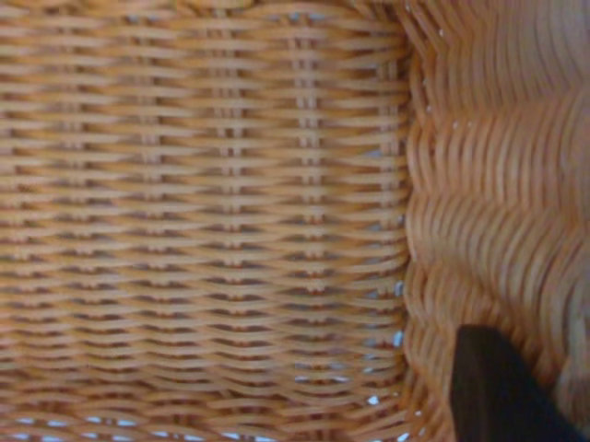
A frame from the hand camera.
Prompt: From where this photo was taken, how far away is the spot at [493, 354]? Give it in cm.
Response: 10.7 cm

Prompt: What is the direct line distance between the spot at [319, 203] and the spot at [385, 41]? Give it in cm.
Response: 5.0 cm

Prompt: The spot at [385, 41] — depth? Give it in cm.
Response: 16.1 cm

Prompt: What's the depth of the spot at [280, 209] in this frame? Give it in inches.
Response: 6.7 in

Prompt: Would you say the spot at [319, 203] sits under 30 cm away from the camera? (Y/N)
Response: Y

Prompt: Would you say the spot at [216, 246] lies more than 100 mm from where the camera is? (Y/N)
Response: Y

